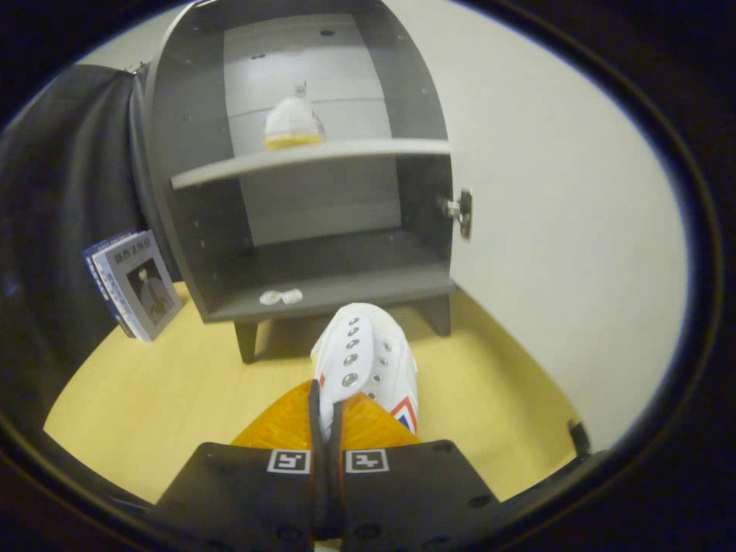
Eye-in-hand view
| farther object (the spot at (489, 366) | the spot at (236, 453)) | the spot at (489, 366) |
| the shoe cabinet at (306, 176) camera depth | 49.0 cm |
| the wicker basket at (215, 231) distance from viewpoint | no wicker basket in this image |
